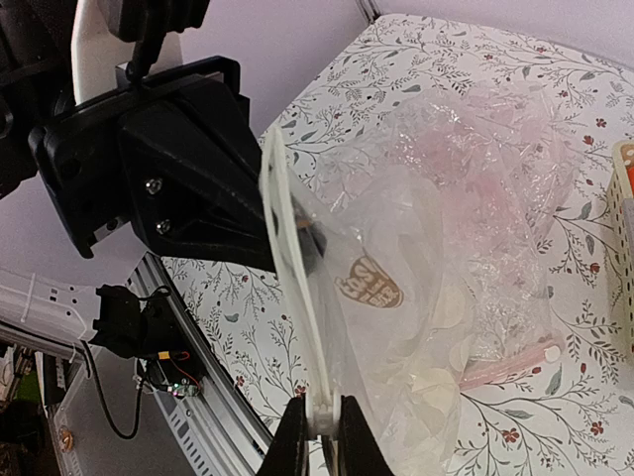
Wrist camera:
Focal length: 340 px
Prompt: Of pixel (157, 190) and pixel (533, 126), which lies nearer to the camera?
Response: pixel (157, 190)

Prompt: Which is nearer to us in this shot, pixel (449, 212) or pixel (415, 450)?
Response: pixel (415, 450)

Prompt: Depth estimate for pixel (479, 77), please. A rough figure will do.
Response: 436 mm

